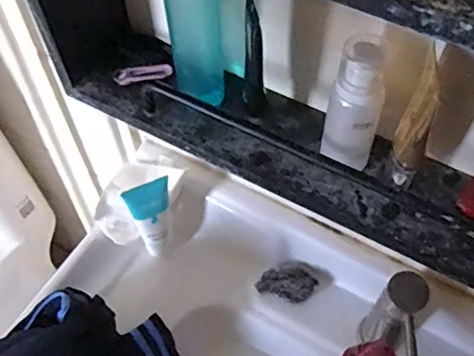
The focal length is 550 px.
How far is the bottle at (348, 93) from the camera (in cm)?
45.5
